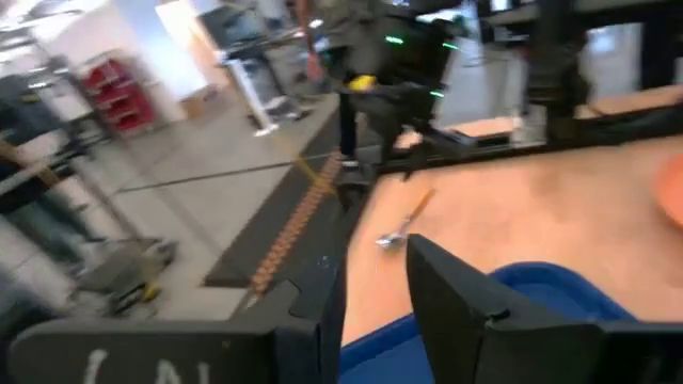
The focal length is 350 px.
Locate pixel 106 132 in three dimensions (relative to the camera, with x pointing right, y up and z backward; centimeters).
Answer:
(-348.6, 92.0, -500.7)

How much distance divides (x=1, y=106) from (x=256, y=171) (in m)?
1.792

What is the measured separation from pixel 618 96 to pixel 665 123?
0.162 m

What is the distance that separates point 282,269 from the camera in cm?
197.3

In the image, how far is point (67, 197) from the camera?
2.444 metres

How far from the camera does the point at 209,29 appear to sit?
379.0 centimetres

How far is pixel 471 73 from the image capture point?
11.295ft

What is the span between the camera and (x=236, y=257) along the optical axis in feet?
7.367

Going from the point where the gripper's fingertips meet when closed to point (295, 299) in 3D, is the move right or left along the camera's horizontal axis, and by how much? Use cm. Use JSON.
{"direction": "left", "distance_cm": 2.0}

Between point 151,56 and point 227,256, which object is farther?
point 151,56

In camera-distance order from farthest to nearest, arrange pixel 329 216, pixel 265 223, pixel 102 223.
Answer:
pixel 102 223 → pixel 265 223 → pixel 329 216

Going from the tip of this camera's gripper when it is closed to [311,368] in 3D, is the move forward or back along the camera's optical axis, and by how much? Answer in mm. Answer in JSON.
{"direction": "back", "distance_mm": 54}

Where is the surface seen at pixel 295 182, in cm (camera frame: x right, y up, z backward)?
(-40.2, 10.4, -282.6)

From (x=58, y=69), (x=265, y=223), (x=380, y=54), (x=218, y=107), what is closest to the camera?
(x=380, y=54)

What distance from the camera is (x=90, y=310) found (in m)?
2.293

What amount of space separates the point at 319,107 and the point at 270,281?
2.792m

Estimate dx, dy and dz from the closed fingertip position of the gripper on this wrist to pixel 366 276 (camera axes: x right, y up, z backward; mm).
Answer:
(25, -110, -440)

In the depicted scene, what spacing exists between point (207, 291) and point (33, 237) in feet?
4.231

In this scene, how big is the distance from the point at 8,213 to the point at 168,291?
108.4 cm

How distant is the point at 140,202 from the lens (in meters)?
3.754

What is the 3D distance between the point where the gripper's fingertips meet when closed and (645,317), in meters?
0.404

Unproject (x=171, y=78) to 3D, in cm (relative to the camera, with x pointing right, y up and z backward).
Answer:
(-268.2, 181.7, -531.5)

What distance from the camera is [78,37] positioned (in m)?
4.806

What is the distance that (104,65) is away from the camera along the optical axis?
501.8 centimetres

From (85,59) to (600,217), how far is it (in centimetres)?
636.7

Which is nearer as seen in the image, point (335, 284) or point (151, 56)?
point (335, 284)
